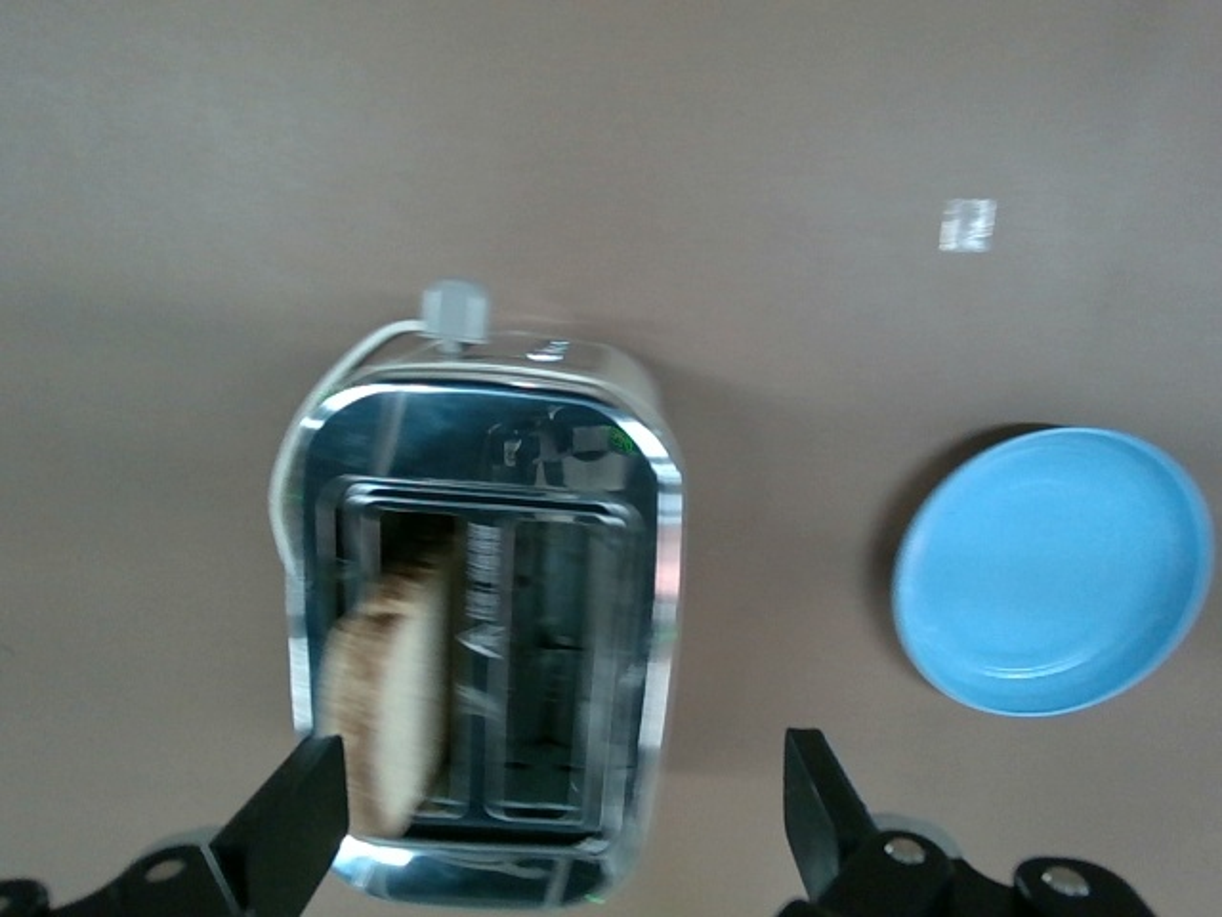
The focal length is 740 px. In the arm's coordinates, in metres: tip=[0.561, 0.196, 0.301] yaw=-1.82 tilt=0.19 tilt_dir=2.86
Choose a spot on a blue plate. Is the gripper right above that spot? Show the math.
Blue plate: pixel (1054, 564)
Spot straight below the gripper: (592, 535)
Gap right in the picture ≈ 0.294 m
Gap up in the picture ≈ -0.094 m
Picture right, in the arm's axes = (cos(yaw), sin(yaw)) = (cos(-1.82), sin(-1.82)) = (-0.247, -0.969)
Picture up, in the arm's axes = (-sin(yaw), cos(yaw)) = (0.969, -0.247)
Move = gap right × picture right + gap up × picture up = 0.294 × (-0.247, -0.969) + (-0.094) × (0.969, -0.247) = (-0.164, -0.262) m
Target = tip + move = (0.561, 0.196) + (-0.164, -0.262) = (0.397, -0.066) m
Distance to move = √((-0.164)² + (-0.262)²) = 0.309 m
Lined up (within 0.02 m)? 0.309 ≥ 0.02, so no
